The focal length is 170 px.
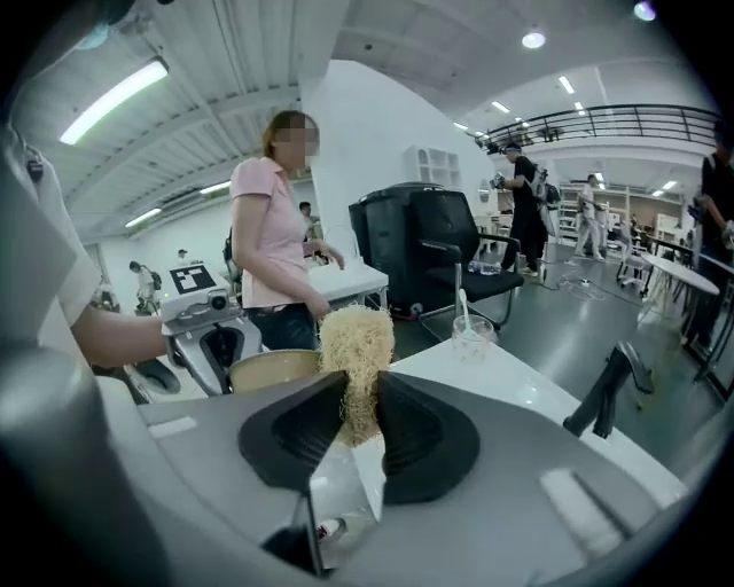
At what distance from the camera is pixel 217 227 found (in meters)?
3.36

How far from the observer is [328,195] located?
1486 millimetres

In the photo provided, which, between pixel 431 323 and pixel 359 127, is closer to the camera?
pixel 431 323

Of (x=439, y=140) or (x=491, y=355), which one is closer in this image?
(x=491, y=355)

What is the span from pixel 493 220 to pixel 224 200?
237.76 inches

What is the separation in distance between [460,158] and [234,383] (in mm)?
4047

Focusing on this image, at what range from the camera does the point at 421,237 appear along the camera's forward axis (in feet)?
3.65

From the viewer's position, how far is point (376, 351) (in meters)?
0.11

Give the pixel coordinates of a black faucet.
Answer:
(608, 390)

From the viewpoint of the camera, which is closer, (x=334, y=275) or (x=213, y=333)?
(x=213, y=333)

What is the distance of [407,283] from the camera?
132.6cm

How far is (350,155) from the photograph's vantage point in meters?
2.05

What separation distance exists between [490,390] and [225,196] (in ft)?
17.10

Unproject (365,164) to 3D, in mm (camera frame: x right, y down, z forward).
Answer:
(58, -1742, 2162)

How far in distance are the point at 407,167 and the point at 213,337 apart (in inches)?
121.50

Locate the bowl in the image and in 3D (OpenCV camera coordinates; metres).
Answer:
(272, 370), at (-0.062, 0.059, 0.107)

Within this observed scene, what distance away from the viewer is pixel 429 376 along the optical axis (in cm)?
35.5

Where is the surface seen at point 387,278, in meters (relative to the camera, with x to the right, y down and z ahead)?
(0.151, -0.055, 1.008)

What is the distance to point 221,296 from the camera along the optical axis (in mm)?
169
